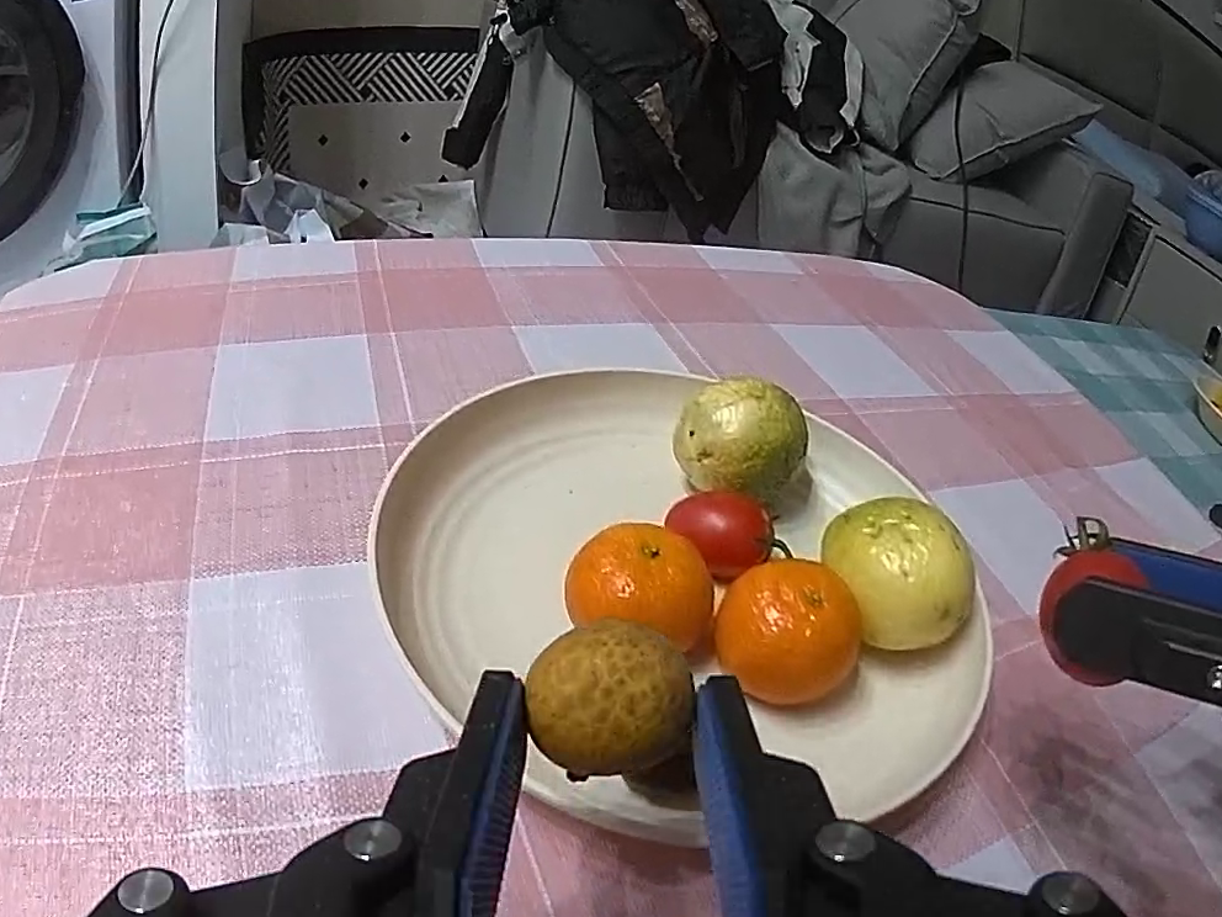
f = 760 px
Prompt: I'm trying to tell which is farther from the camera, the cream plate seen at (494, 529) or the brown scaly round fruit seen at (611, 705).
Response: the cream plate

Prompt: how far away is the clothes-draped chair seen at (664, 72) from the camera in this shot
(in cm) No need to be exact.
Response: 91 cm

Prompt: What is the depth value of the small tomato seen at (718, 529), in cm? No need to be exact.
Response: 23 cm

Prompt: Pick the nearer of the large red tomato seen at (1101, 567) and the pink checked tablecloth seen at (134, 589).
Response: the large red tomato

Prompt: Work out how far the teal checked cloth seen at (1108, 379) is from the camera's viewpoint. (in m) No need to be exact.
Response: 0.75 m

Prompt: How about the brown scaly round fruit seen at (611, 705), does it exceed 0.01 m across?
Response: yes

